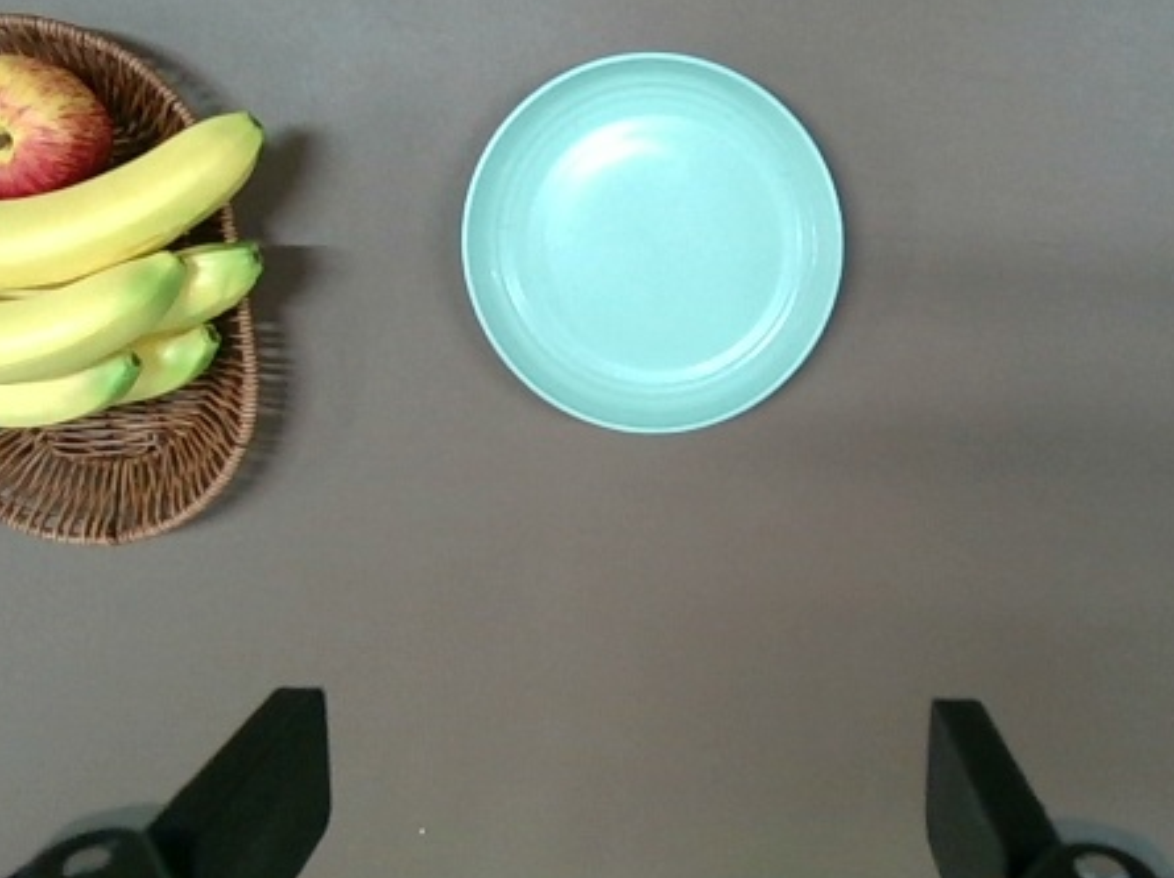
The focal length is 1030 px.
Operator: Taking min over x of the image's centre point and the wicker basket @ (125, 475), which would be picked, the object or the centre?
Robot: the object
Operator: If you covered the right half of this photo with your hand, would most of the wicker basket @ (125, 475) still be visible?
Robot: yes
